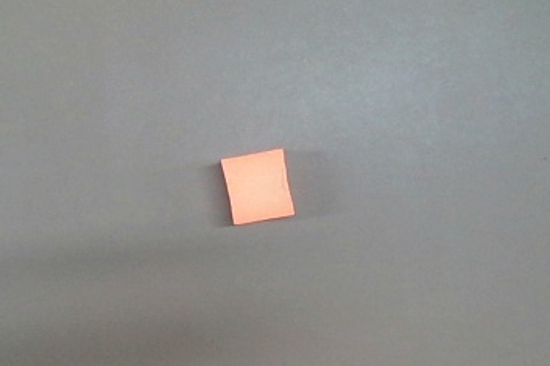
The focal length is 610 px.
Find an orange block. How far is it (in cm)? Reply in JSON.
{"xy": [256, 176], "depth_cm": 57.8}
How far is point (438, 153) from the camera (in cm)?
60.3
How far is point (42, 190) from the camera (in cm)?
62.7
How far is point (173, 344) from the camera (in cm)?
64.8
